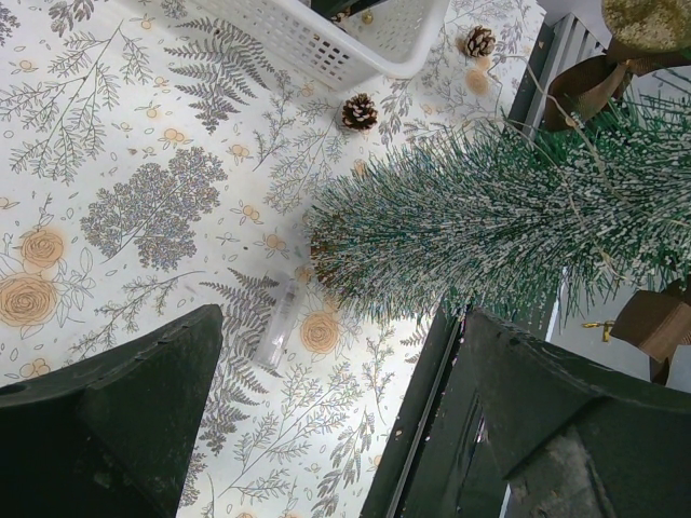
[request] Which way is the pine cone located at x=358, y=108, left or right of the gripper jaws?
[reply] Right.
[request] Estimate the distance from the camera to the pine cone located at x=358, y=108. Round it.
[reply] Approx. 44 cm.
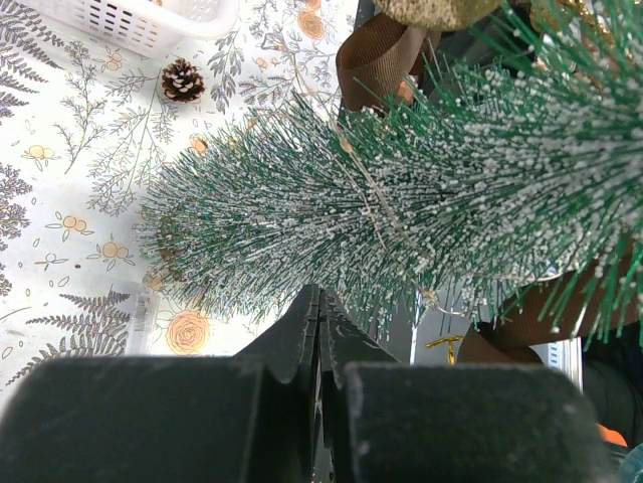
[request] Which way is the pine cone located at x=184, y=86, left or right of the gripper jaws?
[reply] Left.
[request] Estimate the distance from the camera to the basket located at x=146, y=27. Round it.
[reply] Approx. 31 cm.
